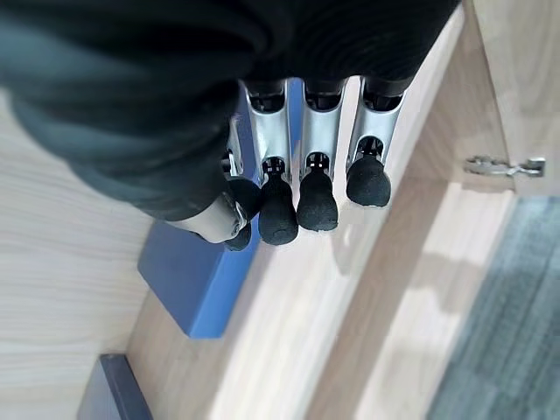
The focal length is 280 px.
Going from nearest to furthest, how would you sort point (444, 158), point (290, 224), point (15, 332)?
point (290, 224) → point (15, 332) → point (444, 158)

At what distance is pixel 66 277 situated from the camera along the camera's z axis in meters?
0.39

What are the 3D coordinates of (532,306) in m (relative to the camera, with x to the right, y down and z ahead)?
(0.457, 0.143, 0.467)

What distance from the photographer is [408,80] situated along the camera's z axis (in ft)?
0.29

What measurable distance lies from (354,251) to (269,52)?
21.0cm

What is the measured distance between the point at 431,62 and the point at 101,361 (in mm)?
598

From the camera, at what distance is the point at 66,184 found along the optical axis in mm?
360

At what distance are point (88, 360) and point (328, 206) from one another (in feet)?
1.73

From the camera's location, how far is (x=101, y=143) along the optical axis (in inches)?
1.72

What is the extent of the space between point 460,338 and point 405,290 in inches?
4.55

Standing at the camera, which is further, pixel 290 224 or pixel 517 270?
pixel 517 270

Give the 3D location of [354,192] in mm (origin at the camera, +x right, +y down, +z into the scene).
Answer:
(36, -12, 111)

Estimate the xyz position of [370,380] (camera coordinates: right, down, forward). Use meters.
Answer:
(0.205, 0.310, 0.544)

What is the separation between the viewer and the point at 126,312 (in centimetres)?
46.6

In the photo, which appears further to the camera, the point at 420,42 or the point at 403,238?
the point at 403,238

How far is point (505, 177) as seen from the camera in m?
0.44

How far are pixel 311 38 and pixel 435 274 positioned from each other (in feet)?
1.87

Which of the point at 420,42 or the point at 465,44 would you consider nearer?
the point at 420,42

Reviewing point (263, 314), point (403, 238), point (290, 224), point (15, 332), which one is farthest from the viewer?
point (403, 238)

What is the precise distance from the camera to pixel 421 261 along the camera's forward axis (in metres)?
0.54

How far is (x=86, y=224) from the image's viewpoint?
1.274 ft

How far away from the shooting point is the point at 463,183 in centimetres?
50.5

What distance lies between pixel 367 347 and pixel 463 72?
1.637 ft
